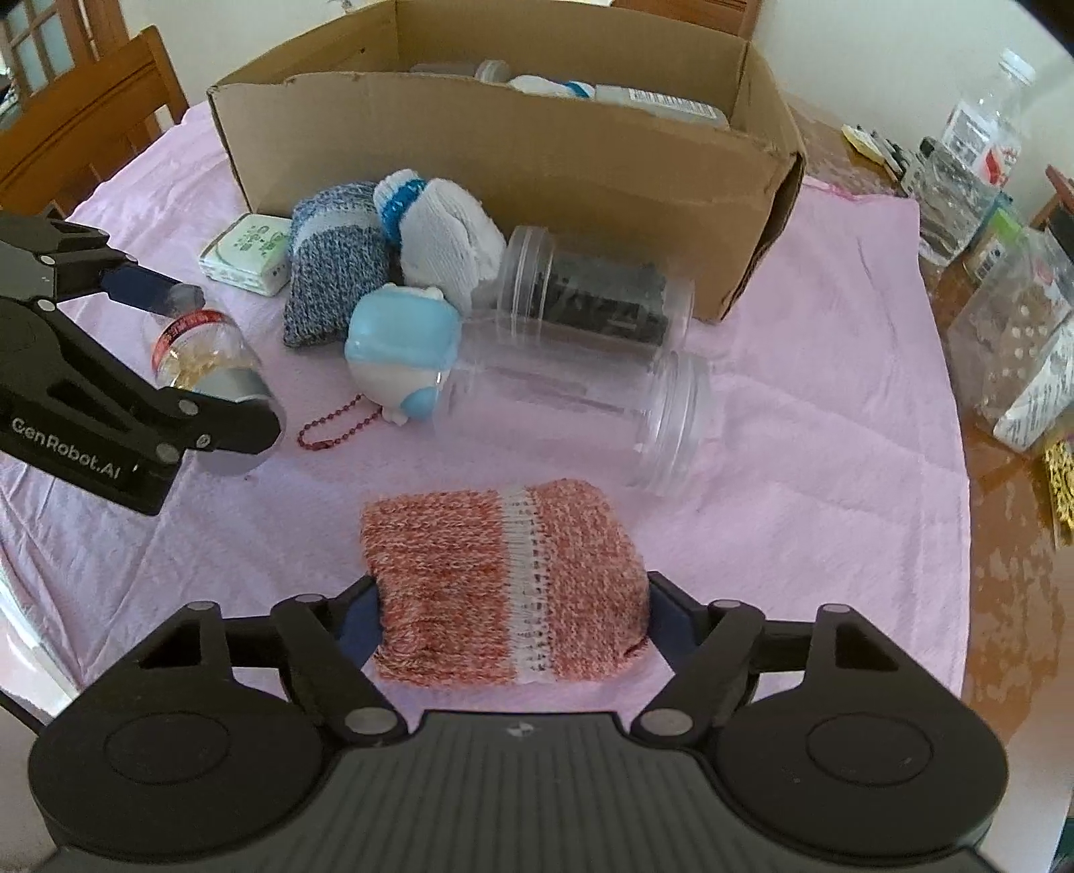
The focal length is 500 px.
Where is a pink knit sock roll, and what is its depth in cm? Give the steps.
Position in the image: (516, 583)
Opposite edges: (380, 600), (644, 573)
Size in the image = √((644 − 380)² + (600 − 573)²) = 265 px
Real size ≈ 6.9 cm
Depth = focal length × real size ÷ size in the image = 500 × 6.9 ÷ 265 = 13.0 cm
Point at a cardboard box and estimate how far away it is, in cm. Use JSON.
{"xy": [326, 110], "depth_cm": 17.6}
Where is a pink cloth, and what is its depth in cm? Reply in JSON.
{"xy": [833, 489], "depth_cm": 19.2}
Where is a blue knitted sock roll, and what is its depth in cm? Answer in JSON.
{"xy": [337, 238], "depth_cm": 19.7}
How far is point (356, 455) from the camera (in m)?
0.20
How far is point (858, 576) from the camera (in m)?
0.17
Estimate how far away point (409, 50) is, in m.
0.31
